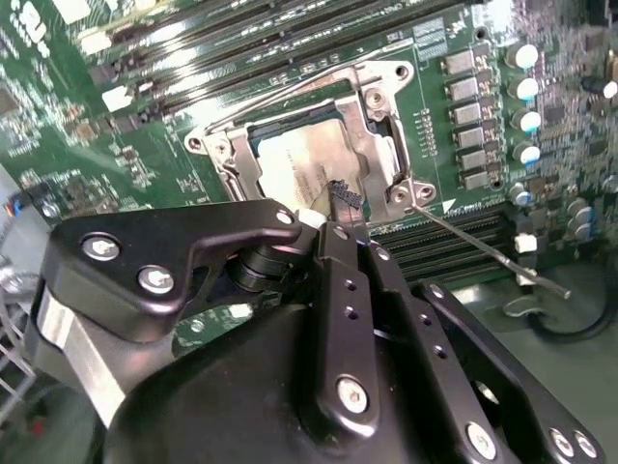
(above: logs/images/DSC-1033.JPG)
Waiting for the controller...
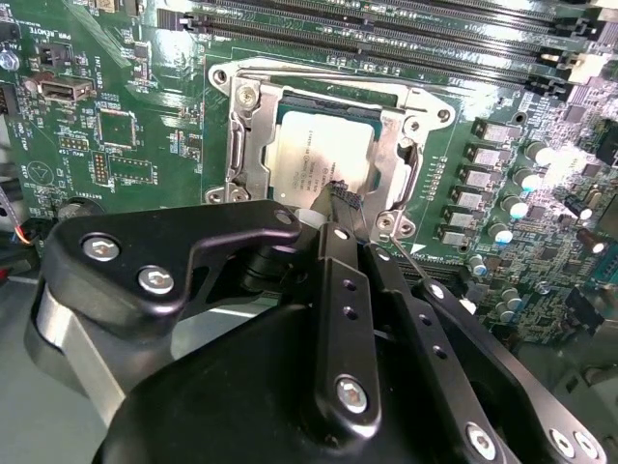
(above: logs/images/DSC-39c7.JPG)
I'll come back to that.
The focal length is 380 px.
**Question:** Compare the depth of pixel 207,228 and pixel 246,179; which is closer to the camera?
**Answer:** Pixel 207,228

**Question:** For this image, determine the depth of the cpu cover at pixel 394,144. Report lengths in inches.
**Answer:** Approximately 6.0 inches

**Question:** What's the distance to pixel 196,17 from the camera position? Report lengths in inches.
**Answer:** Approximately 5.6 inches

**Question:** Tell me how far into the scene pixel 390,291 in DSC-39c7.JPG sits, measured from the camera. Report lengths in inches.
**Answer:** Approximately 4.2 inches

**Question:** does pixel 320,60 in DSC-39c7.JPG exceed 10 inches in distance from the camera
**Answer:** No

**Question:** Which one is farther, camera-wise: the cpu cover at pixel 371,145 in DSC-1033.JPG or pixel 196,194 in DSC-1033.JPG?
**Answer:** Pixel 196,194 in DSC-1033.JPG

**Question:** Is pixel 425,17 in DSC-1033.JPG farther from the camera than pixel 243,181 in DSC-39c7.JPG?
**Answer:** No

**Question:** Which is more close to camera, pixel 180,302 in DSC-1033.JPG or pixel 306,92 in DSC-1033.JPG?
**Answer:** Pixel 180,302 in DSC-1033.JPG

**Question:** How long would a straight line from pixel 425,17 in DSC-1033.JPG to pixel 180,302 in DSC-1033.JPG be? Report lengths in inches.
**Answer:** Approximately 5.4 inches

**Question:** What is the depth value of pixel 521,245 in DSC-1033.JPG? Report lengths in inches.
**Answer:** Approximately 6.7 inches

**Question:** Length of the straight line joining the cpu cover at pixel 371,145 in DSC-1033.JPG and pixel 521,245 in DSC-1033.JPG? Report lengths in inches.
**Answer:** Approximately 3.3 inches

